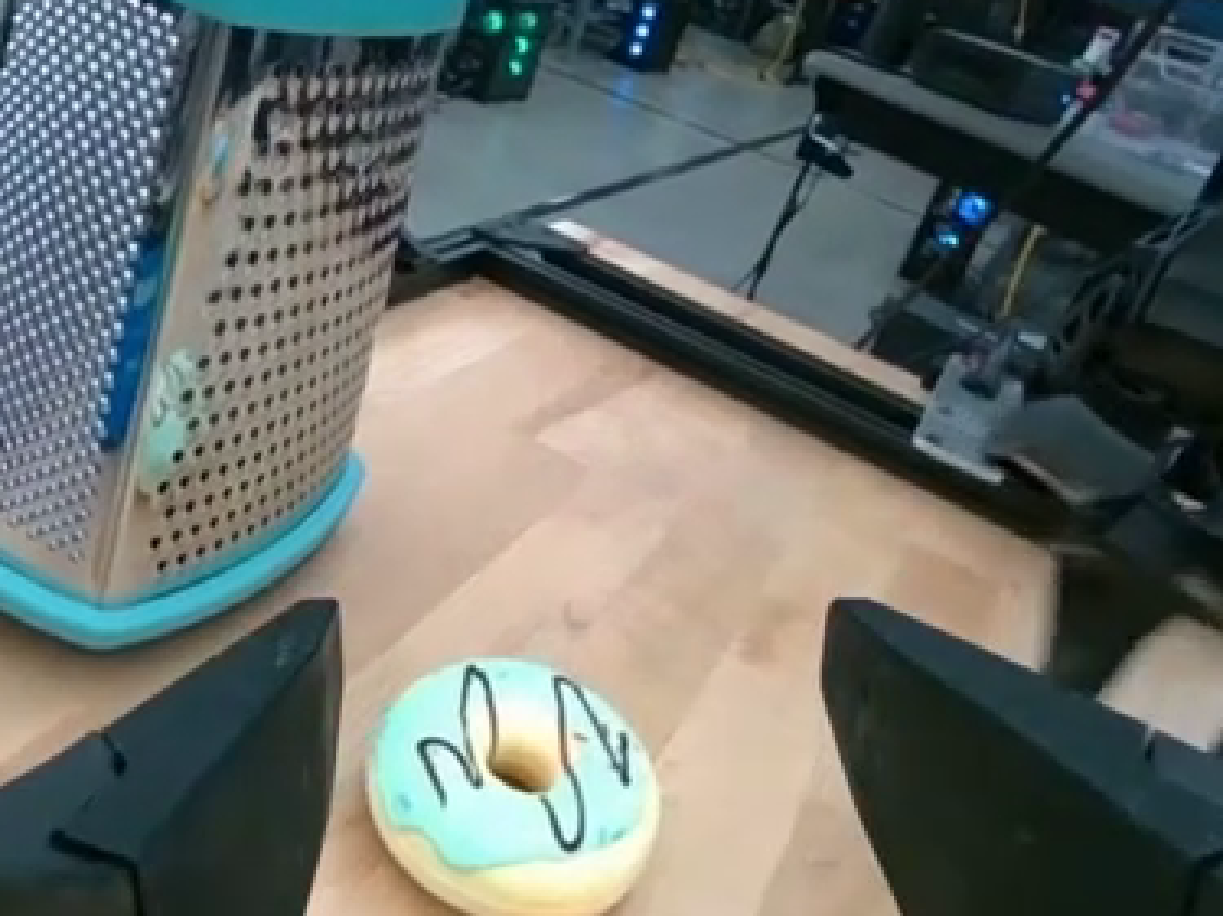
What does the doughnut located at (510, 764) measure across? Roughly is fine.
approx. 0.08 m
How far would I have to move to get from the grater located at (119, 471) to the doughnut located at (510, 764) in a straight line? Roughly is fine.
approx. 0.13 m
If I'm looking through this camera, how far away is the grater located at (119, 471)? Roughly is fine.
approx. 0.28 m
